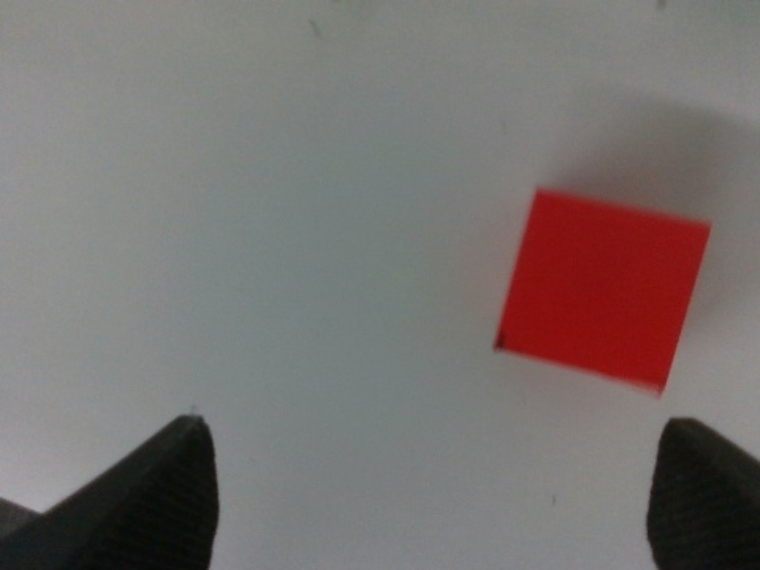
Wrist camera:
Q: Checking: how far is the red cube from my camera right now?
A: 19.9 cm
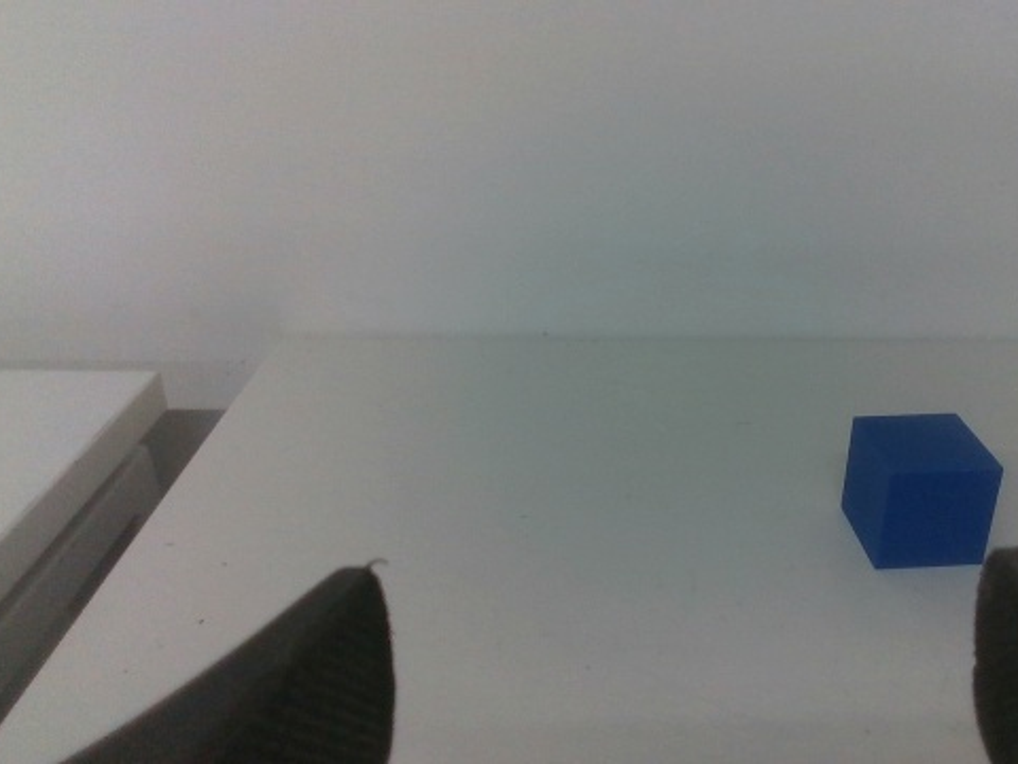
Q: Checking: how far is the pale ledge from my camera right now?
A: 49.8 cm
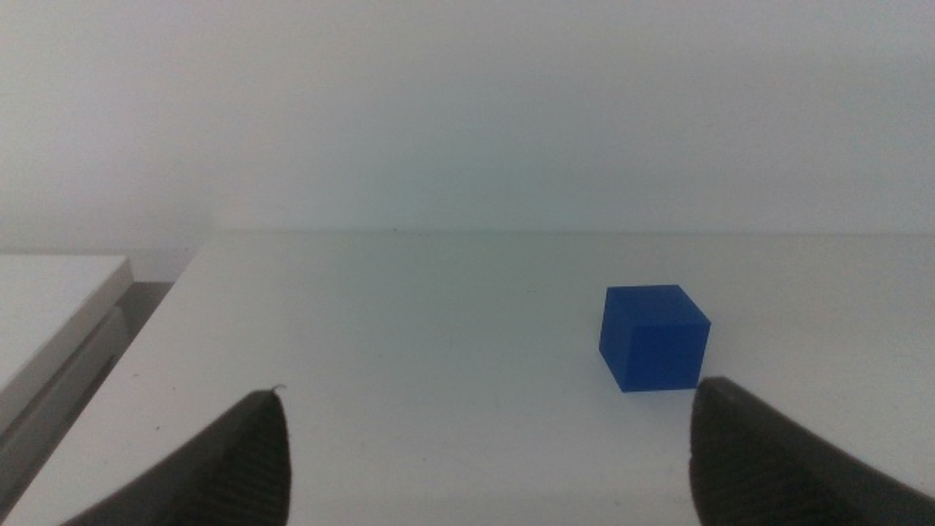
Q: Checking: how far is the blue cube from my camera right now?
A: 41.2 cm
